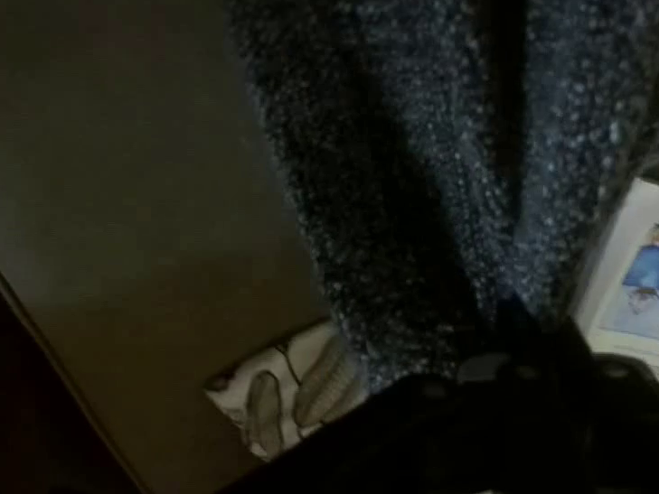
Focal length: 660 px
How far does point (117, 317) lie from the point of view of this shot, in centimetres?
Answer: 53.3
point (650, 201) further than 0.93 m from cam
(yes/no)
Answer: no
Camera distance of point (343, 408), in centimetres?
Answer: 62.4
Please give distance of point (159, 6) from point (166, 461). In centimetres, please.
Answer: 41.7
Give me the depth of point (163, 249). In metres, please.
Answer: 0.515
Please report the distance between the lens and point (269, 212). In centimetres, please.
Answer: 53.9
